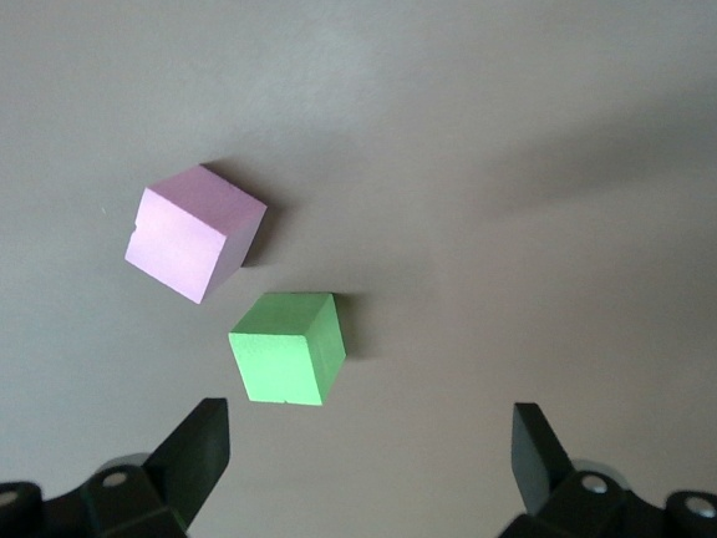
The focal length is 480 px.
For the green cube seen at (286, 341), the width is 8.5cm.
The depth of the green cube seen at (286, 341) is 32.7cm.
